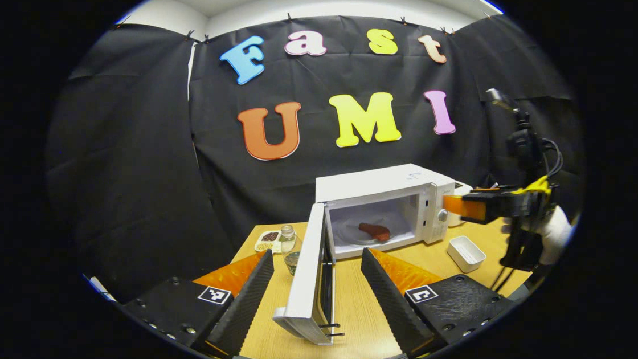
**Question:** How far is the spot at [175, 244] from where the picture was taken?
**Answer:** 56.4 centimeters from the camera.

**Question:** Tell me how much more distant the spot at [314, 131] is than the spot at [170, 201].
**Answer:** Approximately 26.1 centimeters.

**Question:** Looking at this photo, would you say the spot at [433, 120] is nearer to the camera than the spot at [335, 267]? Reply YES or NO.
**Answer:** NO.

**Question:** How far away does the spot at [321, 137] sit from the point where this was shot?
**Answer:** About 85.3 centimeters from the camera.

